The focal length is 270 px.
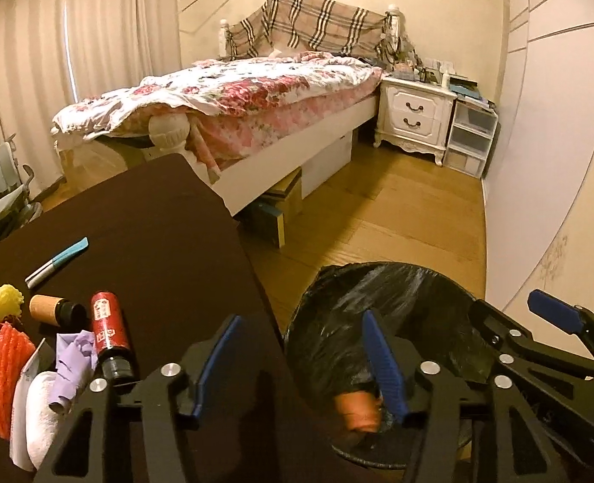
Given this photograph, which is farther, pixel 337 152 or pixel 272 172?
pixel 337 152

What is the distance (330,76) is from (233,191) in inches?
28.12

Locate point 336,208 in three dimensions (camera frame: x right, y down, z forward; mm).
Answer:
(187, -156, 1252)

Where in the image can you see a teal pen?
(58, 260)

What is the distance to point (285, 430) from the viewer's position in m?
0.105

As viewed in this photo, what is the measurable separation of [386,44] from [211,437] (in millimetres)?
2295

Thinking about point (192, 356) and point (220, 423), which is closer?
point (192, 356)

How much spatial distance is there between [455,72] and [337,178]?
138.3 cm

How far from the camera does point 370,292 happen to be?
0.347 metres

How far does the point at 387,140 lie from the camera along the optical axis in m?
1.757

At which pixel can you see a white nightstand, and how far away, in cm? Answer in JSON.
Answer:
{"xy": [417, 115], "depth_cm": 151.1}

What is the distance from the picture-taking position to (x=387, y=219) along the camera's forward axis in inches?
46.86

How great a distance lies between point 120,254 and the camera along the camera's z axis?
0.672 feet

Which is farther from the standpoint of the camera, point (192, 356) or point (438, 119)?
point (438, 119)

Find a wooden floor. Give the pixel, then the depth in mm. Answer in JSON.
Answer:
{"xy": [385, 220], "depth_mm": 1185}

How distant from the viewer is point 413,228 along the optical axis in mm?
1145

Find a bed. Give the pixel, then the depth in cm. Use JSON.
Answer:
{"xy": [230, 91], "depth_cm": 61.2}

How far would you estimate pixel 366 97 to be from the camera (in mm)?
1442

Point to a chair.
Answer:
(6,186)

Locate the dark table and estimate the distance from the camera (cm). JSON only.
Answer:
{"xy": [161, 237], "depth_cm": 22.0}

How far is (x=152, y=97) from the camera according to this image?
1.386ft

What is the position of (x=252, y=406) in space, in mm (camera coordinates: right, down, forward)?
(-23, 84, 115)

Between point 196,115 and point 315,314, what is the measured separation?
0.487 meters
